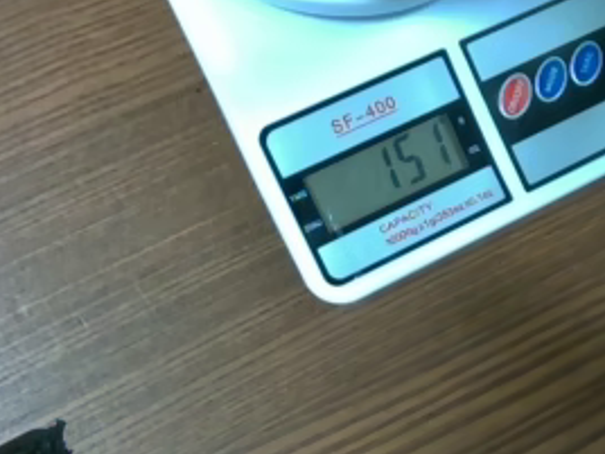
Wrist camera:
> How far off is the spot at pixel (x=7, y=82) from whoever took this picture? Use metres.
0.261
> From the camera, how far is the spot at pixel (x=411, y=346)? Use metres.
0.251
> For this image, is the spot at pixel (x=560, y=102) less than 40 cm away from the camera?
yes
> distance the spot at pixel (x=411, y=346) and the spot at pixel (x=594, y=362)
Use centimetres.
6.7
